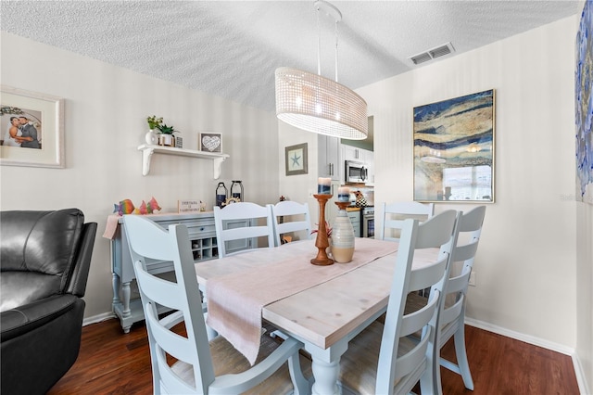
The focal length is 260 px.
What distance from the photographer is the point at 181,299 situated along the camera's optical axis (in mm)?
706

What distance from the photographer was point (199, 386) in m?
0.72

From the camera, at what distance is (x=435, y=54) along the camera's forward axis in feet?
7.36

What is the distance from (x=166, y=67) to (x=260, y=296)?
7.96 ft

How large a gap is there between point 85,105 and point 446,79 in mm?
3167

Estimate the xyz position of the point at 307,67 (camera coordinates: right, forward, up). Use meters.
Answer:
(0.10, 2.44, 1.22)

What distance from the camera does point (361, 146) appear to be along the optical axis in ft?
16.9

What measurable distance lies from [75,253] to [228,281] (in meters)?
1.06

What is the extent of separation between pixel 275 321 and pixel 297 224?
132cm

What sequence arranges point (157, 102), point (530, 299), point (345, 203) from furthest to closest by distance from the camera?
1. point (157, 102)
2. point (530, 299)
3. point (345, 203)

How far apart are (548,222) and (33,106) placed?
3.94m

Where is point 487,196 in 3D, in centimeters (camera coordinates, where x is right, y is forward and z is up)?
(155, 211, 1)

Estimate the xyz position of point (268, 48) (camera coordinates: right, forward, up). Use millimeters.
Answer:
(-230, 2123, 1212)

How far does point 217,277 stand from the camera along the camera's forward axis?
1.12 m

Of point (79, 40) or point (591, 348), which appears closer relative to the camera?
point (591, 348)

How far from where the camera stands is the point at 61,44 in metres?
2.07

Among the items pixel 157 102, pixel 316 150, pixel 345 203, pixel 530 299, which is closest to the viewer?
pixel 345 203

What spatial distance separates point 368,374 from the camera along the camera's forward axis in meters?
0.92

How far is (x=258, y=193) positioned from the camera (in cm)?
352

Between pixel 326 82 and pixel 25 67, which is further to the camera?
pixel 25 67

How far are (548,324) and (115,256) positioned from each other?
11.1ft

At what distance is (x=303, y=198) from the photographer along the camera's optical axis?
11.4 feet
